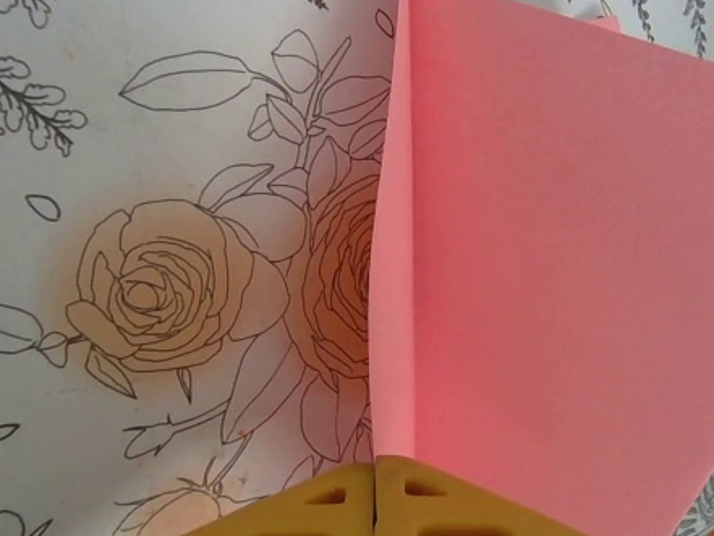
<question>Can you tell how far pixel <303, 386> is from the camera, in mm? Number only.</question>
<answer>113</answer>
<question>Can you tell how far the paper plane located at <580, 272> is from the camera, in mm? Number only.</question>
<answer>110</answer>
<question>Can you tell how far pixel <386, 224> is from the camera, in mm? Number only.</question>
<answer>115</answer>
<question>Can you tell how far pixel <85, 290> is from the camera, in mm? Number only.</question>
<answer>88</answer>
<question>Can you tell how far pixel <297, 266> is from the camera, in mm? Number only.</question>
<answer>109</answer>
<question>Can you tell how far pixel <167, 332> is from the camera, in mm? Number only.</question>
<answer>96</answer>
